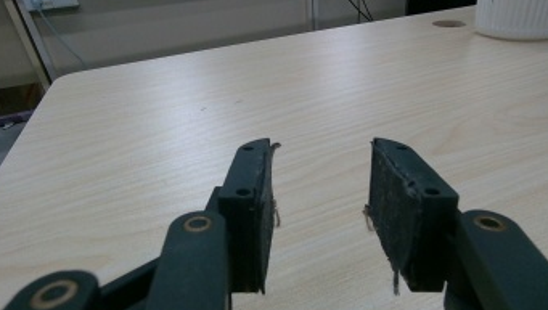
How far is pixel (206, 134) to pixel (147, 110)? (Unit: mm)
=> ~87 mm.
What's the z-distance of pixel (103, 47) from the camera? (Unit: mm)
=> ~1444 mm.
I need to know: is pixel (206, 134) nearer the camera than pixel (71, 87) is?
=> Yes.
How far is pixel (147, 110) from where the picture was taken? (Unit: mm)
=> ~335 mm.
